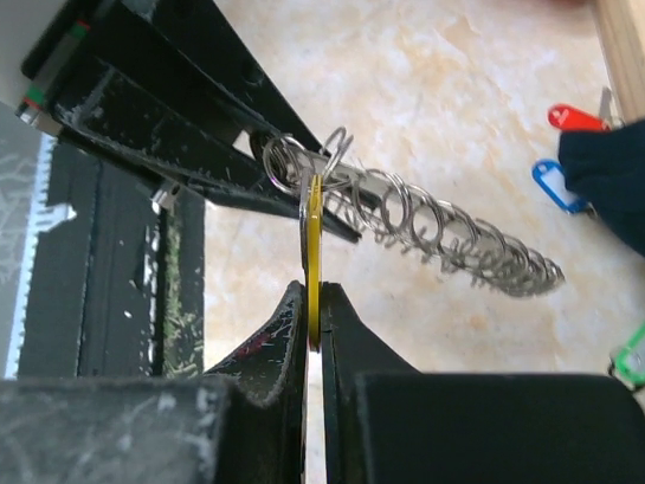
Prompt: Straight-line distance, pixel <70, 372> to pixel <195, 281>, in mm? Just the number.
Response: 119

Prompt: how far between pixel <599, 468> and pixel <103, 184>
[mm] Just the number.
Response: 456

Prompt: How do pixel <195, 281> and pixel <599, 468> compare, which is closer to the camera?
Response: pixel <599, 468>

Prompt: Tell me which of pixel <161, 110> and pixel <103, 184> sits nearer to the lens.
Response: pixel <161, 110>

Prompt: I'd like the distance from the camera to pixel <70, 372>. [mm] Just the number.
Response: 372

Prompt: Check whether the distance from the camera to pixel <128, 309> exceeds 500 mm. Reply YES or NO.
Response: NO

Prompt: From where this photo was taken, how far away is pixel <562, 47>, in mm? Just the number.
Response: 390

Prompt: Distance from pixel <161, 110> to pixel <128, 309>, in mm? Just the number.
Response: 277

